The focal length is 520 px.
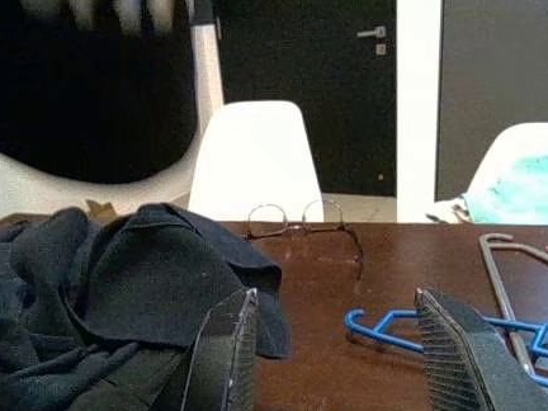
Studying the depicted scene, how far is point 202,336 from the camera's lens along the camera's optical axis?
0.090 meters

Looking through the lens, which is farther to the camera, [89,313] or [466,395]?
[89,313]

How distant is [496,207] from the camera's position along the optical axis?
0.850 meters

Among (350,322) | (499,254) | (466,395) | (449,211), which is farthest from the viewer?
(449,211)

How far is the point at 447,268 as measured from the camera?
547mm

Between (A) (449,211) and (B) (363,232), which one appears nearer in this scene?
(B) (363,232)

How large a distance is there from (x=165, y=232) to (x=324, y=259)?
349 mm

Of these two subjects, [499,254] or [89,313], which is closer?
[89,313]

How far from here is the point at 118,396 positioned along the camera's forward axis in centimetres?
20.8

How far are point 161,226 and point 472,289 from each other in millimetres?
349

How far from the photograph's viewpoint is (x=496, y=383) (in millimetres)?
74

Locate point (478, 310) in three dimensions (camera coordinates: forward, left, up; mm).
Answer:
(461, -186, -95)

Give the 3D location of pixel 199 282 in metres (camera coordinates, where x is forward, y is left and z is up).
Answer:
(0.263, 0.038, -0.039)

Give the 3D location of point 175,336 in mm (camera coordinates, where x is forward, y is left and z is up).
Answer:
(242, 46, -62)

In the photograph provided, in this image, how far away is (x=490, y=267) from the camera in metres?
0.539

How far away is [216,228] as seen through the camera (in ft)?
1.015

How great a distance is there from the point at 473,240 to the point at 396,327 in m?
0.229

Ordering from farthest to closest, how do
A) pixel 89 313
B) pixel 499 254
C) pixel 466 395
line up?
pixel 499 254, pixel 89 313, pixel 466 395

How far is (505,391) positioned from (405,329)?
1.250ft

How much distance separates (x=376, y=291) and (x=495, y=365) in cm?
44.4

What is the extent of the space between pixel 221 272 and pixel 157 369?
2.50 inches

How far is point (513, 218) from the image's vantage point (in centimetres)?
82.0

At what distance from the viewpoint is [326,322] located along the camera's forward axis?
1.507 ft
